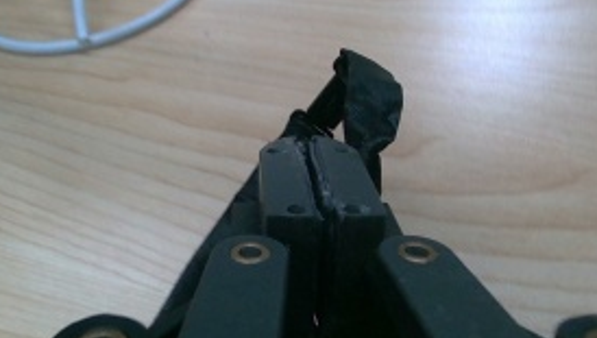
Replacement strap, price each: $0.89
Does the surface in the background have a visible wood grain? Yes, it does.
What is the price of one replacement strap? One replacement strap costs $0.89.
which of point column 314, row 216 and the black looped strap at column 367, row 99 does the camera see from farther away the black looped strap at column 367, row 99
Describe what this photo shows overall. A dark robot gripper reaches in from the bottom, with its jaws close together and a crumpled black piece of material near their tips. Behind it is a pale wood-grain surface, and part of a thin, white, curved object shows at the top left.
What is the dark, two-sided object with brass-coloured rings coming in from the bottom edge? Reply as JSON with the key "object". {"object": "gripper"}
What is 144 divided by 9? 16
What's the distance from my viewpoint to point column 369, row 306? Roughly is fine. roughly 8 cm
